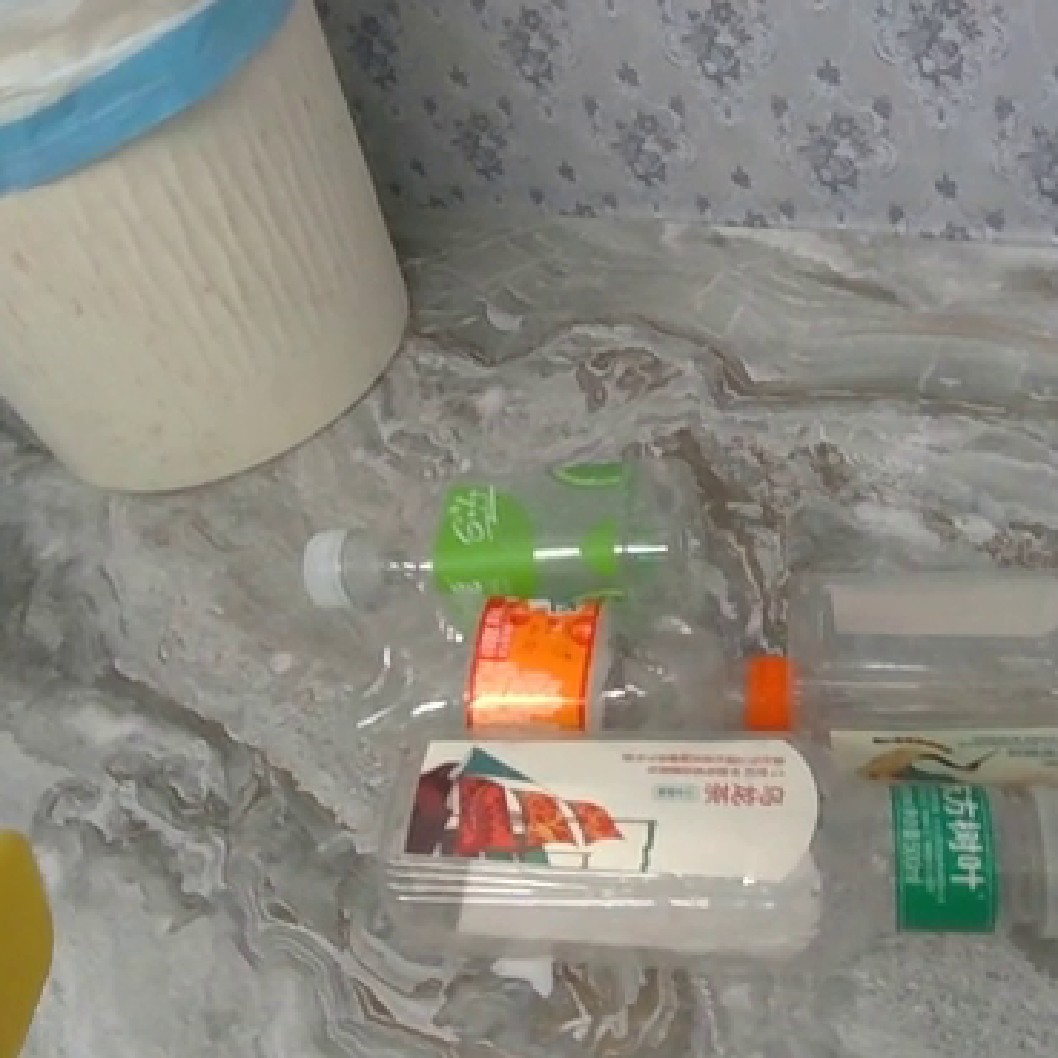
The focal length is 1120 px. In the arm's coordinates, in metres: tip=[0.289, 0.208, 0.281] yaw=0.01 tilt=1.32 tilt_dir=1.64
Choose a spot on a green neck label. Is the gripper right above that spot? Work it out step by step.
Green neck label: pixel (944, 864)
Where the gripper would land: below the picture
Gap right in the picture: about 0.048 m
Gap up in the picture: about 0.112 m
Picture right, in the arm's axes = (cos(yaw), sin(yaw)) = (cos(0.01), sin(0.01)) = (1.000, 0.010)
Picture up, in the arm's axes = (-sin(yaw), cos(yaw)) = (-0.010, 1.000)
Move = gap right * picture right + gap up * picture up = 0.048 * (1.000, 0.010) + 0.112 * (-0.010, 1.000) = (0.047, 0.112) m
Goal = tip + move = (0.289, 0.208) + (0.047, 0.112) = (0.336, 0.320) m
Distance to move = sqrt(0.047^2 + 0.112^2) = 0.121 m
Lined up (within 0.02 m)? 0.121 >= 0.02, so no
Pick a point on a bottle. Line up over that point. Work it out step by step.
Bottle: pixel (615, 850)
Where the gripper would land: below the picture
Gap right in the picture: about -0.040 m
Gap up in the picture: about 0.118 m
Picture right, in the arm's axes = (cos(yaw), sin(yaw)) = (cos(0.01), sin(0.01)) = (1.000, 0.010)
Picture up, in the arm's axes = (-sin(yaw), cos(yaw)) = (-0.010, 1.000)
Move = gap right * picture right + gap up * picture up = -0.040 * (1.000, 0.010) + 0.118 * (-0.010, 1.000) = (-0.041, 0.118) m
Goal = tip + move = (0.289, 0.208) + (-0.041, 0.118) = (0.248, 0.326) m
Distance to move = sqrt((-0.041)^2 + 0.118^2) = 0.125 m
Already lined up (within 0.02 m)? 0.125 >= 0.02, so no
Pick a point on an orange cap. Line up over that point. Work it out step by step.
Orange cap: pixel (766, 672)
Where the gripper would land: below the picture
Gap right in the picture: about 0.009 m
Gap up in the picture: about 0.192 m
Picture right, in the arm's axes = (cos(yaw), sin(yaw)) = (cos(0.01), sin(0.01)) = (1.000, 0.010)
Picture up, in the arm's axes = (-sin(yaw), cos(yaw)) = (-0.010, 1.000)
Move = gap right * picture right + gap up * picture up = 0.009 * (1.000, 0.010) + 0.192 * (-0.010, 1.000) = (0.007, 0.192) m
Goal = tip + move = (0.289, 0.208) + (0.007, 0.192) = (0.296, 0.400) m
Distance to move = sqrt(0.007^2 + 0.192^2) = 0.192 m
Already lined up (within 0.02 m)? 0.192 >= 0.02, so no
